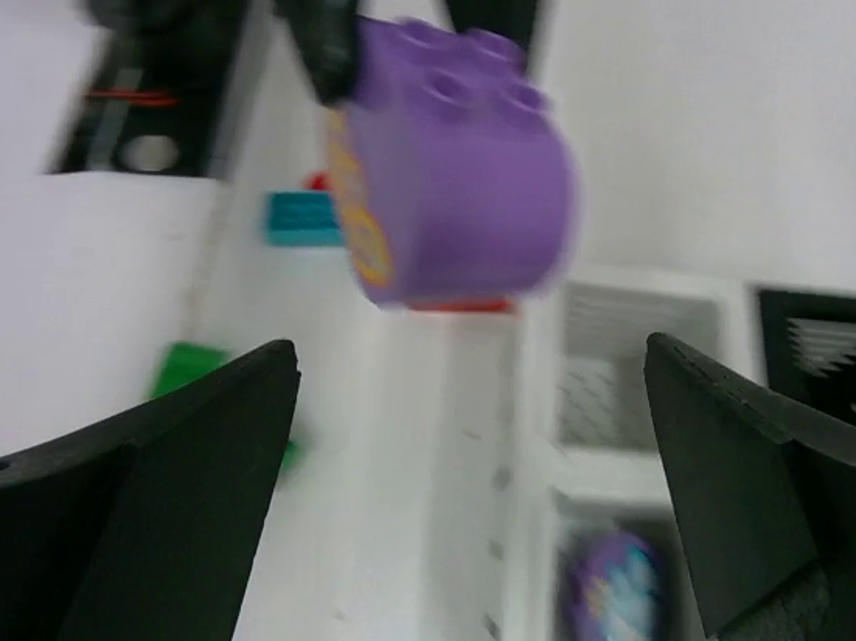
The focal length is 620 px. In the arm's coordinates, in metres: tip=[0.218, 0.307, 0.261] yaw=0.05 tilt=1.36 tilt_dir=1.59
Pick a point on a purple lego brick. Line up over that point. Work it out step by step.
Purple lego brick: pixel (463, 163)
Spot straight below the gripper: (471, 352)
Gap right in the image ~ -0.006 m
Gap up in the image ~ 0.010 m
Image right, in the arm's axes = (cos(yaw), sin(yaw)) = (cos(0.05), sin(0.05)) = (0.999, 0.050)
Image up, in the arm's axes = (-sin(yaw), cos(yaw)) = (-0.050, 0.999)
Move = gap right * image right + gap up * image up = -0.006 * (0.999, 0.050) + 0.010 * (-0.050, 0.999) = (-0.006, 0.010) m
New position = tip + move = (0.218, 0.307) + (-0.006, 0.010) = (0.212, 0.317) m
Distance to move = sqrt((-0.006)**2 + 0.010**2) = 0.012 m
Lined up already (within 0.02 m)? 0.012 < 0.02, so yes
